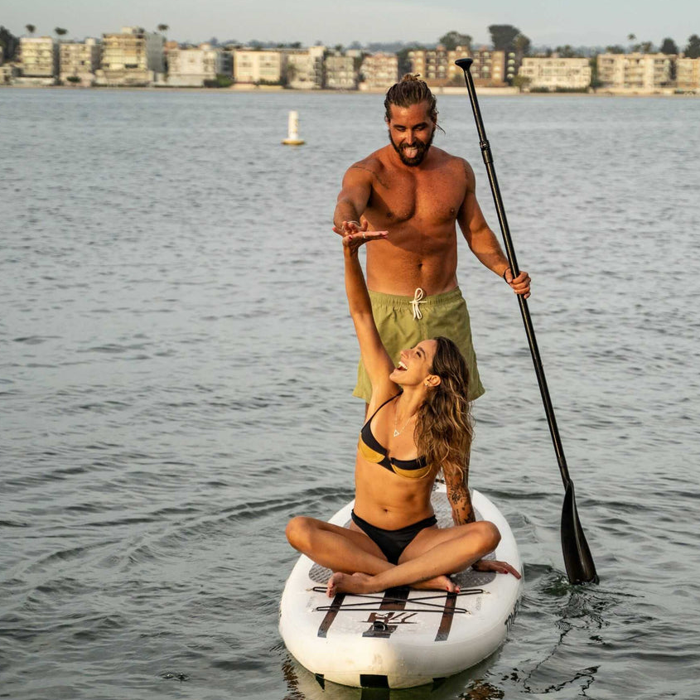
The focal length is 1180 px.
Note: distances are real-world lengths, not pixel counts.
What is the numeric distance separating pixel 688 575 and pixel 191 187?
108 ft

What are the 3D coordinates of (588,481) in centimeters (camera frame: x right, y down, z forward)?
(190, 105, 939)

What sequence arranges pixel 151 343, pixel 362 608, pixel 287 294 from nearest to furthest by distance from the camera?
1. pixel 362 608
2. pixel 151 343
3. pixel 287 294

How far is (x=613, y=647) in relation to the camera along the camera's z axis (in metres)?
6.53

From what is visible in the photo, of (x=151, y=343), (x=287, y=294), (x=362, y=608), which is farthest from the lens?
(x=287, y=294)

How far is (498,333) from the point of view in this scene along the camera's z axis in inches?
602

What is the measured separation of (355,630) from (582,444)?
5253 millimetres

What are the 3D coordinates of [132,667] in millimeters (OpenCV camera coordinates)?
(-1149, 1673, 6248)

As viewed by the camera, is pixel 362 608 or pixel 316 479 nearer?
pixel 362 608

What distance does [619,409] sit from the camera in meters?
11.6

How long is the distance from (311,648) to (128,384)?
23.2 feet

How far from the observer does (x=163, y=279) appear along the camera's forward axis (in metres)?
19.2

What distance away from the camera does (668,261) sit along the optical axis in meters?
22.7

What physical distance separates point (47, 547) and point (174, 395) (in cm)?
416

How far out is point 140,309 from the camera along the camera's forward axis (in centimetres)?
1630

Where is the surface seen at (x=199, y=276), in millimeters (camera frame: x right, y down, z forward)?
(-2515, -1230, 19744)

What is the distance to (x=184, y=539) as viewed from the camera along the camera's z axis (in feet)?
26.8

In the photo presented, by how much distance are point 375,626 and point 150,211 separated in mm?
25975

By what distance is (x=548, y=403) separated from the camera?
7.43 metres

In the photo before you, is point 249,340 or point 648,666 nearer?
point 648,666

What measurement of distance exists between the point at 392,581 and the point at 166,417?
18.2 ft

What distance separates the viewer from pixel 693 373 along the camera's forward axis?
13.3 meters

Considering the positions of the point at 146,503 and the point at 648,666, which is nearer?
the point at 648,666
